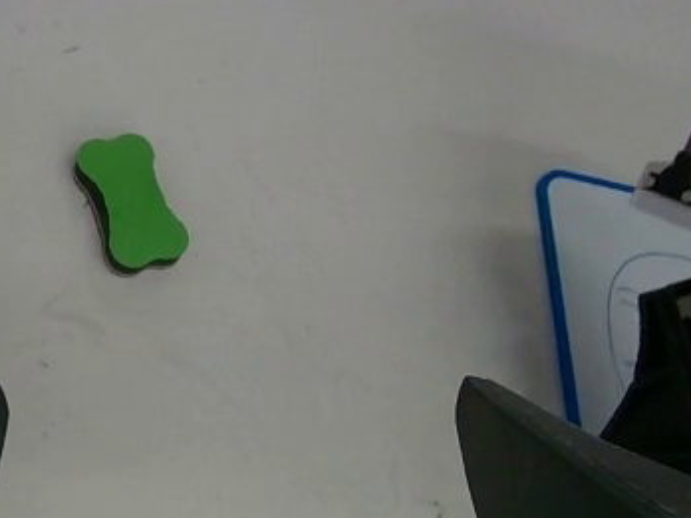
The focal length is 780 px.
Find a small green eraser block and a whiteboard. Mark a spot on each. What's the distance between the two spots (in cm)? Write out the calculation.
Small green eraser block: pixel (141, 233), depth ≈ 38.5 cm
Whiteboard: pixel (610, 253), depth ≈ 49.3 cm
Gap across the image ≈ 28.5 cm
Depth gap = 49.3 − 38.5 = 10.8 cm
Total distance = √(gap across the image² + depth gap²) = √(28.5² + 10.8²) = 30.5 cm
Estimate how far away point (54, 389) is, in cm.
35.9
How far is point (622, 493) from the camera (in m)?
0.09
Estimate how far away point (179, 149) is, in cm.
42.9
